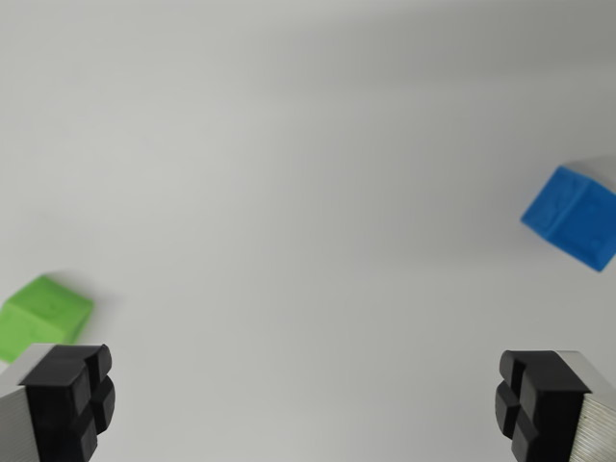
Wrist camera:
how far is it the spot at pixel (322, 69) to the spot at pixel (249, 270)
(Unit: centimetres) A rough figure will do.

18 centimetres.

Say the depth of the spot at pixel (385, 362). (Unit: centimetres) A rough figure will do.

46 centimetres.

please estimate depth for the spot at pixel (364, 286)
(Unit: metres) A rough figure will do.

0.44 metres.

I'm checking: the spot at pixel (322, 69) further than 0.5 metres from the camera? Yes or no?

No.

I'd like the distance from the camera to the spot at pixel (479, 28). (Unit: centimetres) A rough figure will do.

37 centimetres.

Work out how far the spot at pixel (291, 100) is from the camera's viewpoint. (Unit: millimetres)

391 millimetres.

